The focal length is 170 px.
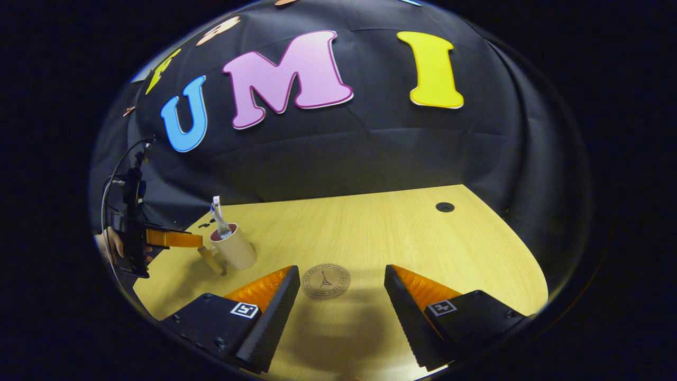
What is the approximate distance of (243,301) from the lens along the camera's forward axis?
0.248 feet

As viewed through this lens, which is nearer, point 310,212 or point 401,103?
point 401,103

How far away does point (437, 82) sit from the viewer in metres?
0.301

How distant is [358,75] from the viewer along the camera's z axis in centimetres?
33.1

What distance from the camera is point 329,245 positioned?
1.201 feet

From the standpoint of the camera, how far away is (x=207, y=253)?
25.6 centimetres

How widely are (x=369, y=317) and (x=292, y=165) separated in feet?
1.620

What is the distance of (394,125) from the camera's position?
406 millimetres

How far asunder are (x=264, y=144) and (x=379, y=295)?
0.526 m

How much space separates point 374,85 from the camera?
0.344 metres

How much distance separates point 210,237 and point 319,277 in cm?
25.6

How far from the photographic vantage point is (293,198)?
2.018 ft

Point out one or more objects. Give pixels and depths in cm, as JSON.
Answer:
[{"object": "coaster", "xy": [325, 281], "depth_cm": 26.8}]

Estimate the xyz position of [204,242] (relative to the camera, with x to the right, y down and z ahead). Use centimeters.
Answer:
(-46.6, 18.4, 43.8)

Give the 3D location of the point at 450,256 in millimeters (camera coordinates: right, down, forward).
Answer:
(210, 131, 252)

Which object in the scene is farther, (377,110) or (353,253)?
(377,110)

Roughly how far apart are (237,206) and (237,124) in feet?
1.455

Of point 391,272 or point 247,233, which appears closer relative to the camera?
point 391,272
